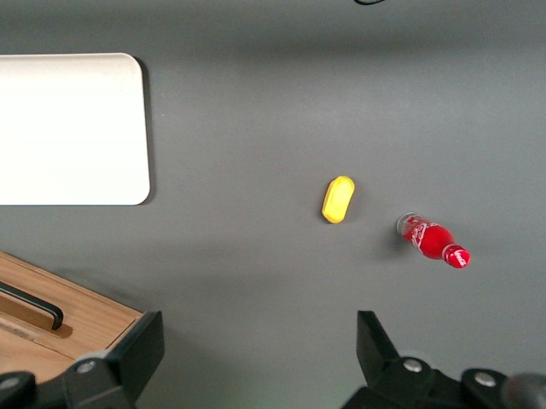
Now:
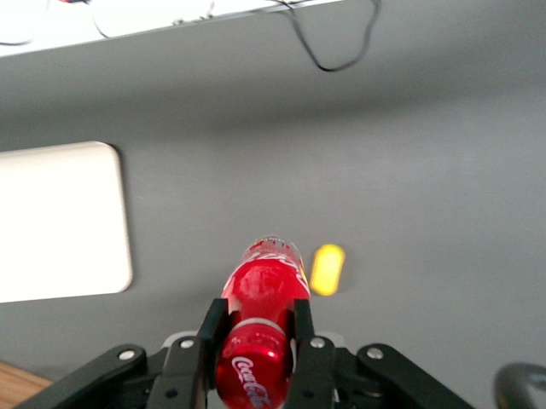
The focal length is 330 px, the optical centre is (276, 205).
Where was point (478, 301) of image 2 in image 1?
[469, 240]
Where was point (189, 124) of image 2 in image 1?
[217, 45]
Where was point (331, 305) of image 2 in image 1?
[338, 232]
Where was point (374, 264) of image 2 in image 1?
[381, 199]
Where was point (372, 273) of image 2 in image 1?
[378, 208]
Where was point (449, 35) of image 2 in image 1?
out of view
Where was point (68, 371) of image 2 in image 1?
[87, 275]
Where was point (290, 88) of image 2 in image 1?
[322, 17]
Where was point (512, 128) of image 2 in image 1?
[530, 81]
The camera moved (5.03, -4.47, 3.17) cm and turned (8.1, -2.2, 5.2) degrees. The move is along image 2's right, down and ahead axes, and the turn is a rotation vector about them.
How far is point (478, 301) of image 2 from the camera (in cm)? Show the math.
Same point in image 1: (469, 240)
Lens distortion: small
Corrected for the turn = (469, 240) rotated by (-8.1, 2.2, -5.2) degrees = (496, 270)
Parallax in y = 270 - 301 = -31 px
Pixels from centre = 270 - 205 = 65 px
Depth = (focal length * move down - pixels from centre * move ahead) / parallax = (330 * (-4.47) - 65 * 3.17) / (-31) = (-1475.1 - 206.05) / (-31) = -1681.15 / (-31) = 54.2 cm
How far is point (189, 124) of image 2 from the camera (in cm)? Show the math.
Same point in image 1: (217, 45)
Lens distortion: small
Corrected for the turn = (217, 45) rotated by (-8.1, 2.2, -5.2) degrees = (221, 105)
Parallax in x = 221 - 189 = 32 px
Pixels from centre = 221 - 276 = -55 px
Depth = (focal length * move right - pixels from centre * move ahead) / parallax = (330 * 5.03 - (-55) * 3.17) / 32 = (1659.9 - (-174.35)) / 32 = 1834.25 / 32 = 57.3 cm
